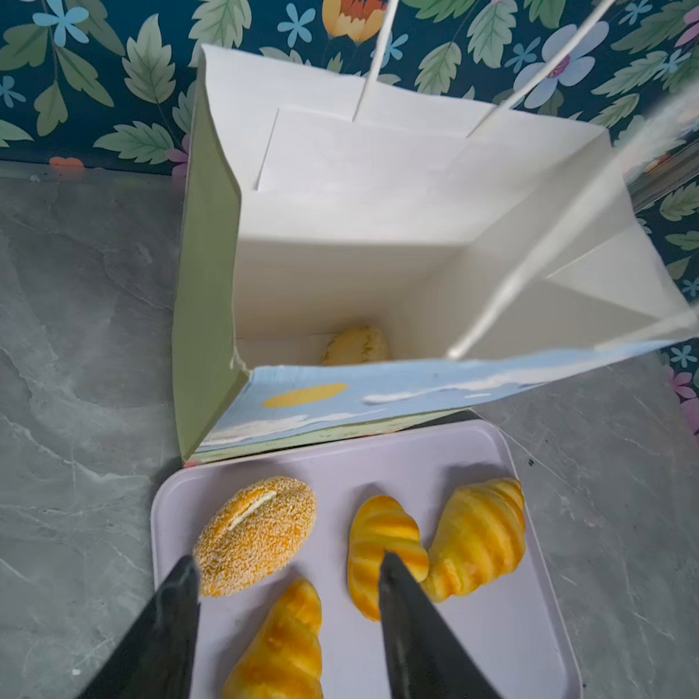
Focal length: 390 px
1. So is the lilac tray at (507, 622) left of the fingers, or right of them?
The answer is right.
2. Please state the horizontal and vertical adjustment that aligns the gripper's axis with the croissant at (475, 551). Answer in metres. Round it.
Move 0.17 metres right and 0.22 metres down.
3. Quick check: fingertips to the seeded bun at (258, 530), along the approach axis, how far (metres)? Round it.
It's 0.15 metres.
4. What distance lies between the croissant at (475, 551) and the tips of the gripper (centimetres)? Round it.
33 centimetres from the fingertips.
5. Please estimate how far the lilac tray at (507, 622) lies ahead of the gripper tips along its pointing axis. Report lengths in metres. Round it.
Roughly 0.17 metres.
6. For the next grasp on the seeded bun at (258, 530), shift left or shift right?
Left, judging by the image.
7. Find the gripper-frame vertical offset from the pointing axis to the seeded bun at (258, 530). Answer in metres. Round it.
You'd move 0.15 metres down.
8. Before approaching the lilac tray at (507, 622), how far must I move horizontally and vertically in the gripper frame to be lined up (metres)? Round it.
Move 0.22 metres right and 0.31 metres down.
